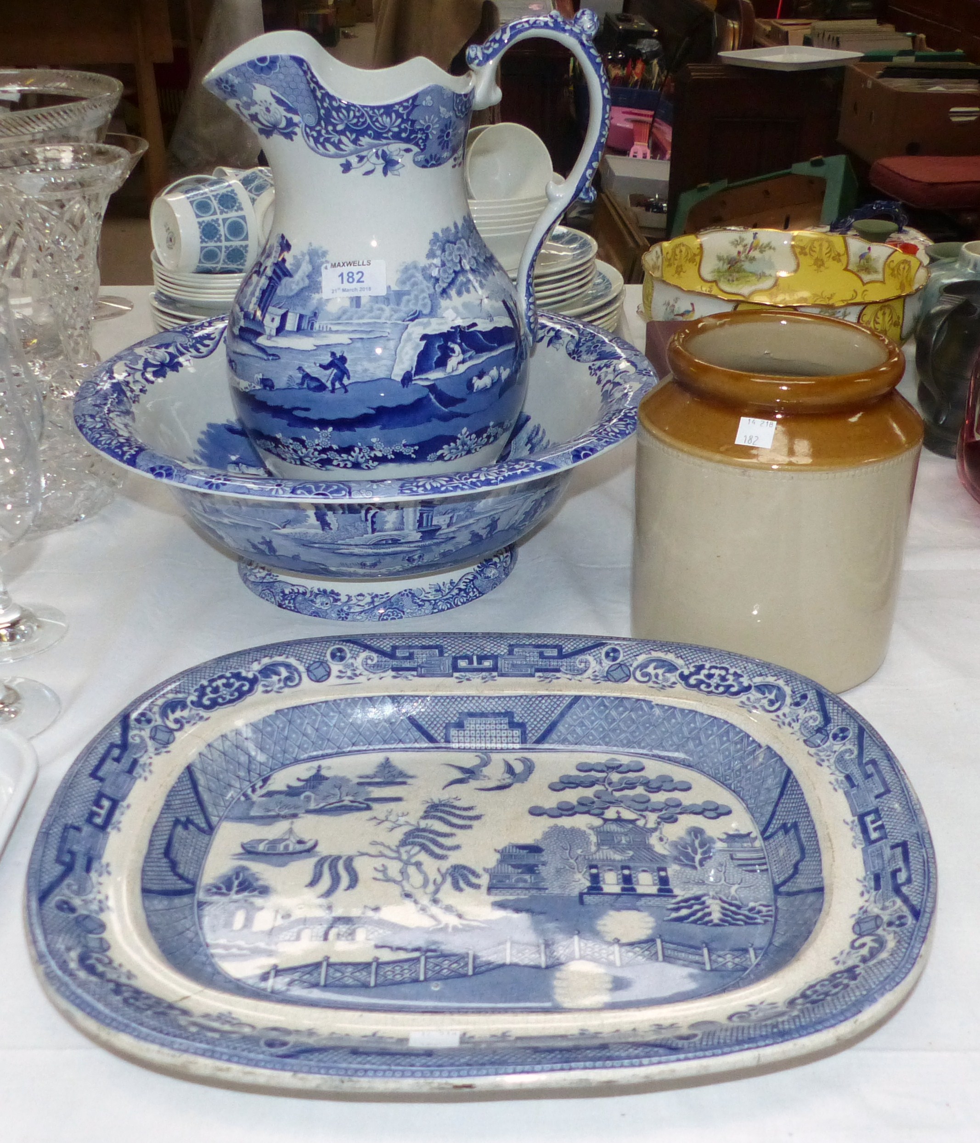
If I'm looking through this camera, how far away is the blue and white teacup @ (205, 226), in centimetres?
131.7
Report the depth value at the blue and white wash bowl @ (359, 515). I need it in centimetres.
98.8
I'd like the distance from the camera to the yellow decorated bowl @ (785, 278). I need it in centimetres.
140.2
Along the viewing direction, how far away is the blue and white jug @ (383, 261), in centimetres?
101.5
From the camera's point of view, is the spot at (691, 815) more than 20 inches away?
yes
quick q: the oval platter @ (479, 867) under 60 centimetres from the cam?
no
